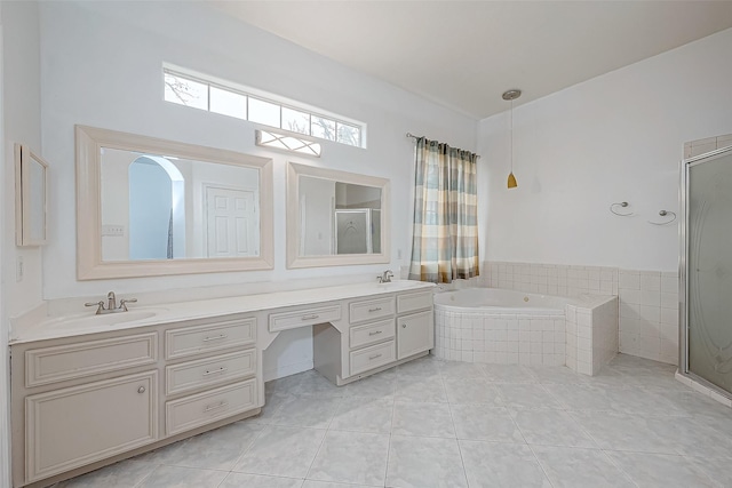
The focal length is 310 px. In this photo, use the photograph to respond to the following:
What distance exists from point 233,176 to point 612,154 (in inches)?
144

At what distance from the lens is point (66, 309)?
1.77 metres

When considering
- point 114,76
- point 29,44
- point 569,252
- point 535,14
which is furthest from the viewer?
point 569,252

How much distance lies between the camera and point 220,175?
7.55ft

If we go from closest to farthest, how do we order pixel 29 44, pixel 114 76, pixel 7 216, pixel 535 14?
1. pixel 7 216
2. pixel 29 44
3. pixel 114 76
4. pixel 535 14

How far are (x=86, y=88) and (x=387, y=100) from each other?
2.45 m

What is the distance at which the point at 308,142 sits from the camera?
2.73 meters

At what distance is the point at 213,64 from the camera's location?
7.45ft

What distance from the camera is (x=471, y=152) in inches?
164

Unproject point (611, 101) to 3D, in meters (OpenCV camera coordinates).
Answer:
(2.51, -1.46, 3.15)

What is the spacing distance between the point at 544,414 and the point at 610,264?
2.01 metres

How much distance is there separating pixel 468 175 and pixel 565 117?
119cm

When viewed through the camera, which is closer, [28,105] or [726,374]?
[28,105]

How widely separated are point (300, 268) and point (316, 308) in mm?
559

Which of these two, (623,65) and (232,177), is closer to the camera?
(232,177)

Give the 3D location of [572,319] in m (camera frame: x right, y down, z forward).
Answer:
(1.85, 0.68, 2.76)

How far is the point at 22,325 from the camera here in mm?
1423

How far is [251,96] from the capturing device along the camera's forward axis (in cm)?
250

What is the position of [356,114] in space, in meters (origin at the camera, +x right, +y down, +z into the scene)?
(-0.10, -1.28, 3.06)

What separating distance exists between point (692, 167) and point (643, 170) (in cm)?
52

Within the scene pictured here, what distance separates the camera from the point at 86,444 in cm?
146

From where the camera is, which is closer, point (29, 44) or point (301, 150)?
point (29, 44)

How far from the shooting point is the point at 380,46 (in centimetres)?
264
